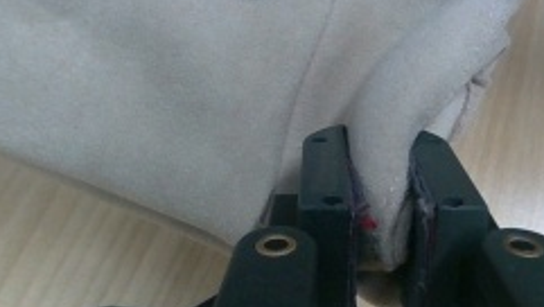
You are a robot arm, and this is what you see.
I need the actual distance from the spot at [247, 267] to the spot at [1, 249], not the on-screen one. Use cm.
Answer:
Just about 15.8 centimetres.
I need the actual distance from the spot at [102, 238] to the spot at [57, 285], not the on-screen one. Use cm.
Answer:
Just about 2.2 centimetres.
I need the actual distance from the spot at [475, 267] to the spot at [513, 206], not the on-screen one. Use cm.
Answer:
Just about 13.0 centimetres.
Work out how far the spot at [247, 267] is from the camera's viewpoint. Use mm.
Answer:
Its depth is about 67 millimetres.
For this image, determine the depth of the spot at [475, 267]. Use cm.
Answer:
That's 7.2 centimetres.
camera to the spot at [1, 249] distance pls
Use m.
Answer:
The camera is 0.191 metres from the spot at [1, 249].
